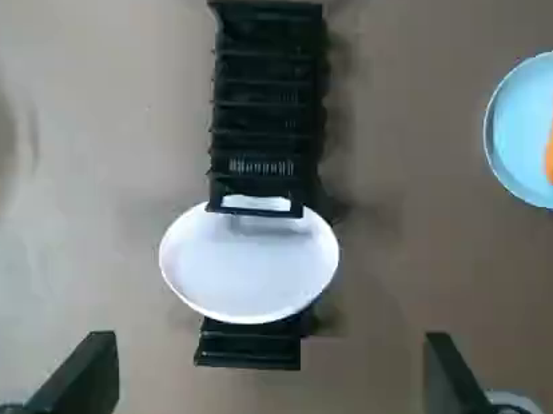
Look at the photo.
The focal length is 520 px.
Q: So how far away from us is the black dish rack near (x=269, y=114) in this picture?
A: about 57.8 centimeters
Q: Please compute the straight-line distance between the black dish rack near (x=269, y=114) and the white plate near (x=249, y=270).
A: about 17.2 centimeters
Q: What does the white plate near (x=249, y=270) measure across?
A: about 18.0 centimeters
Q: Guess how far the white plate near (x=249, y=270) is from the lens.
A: about 54.5 centimeters
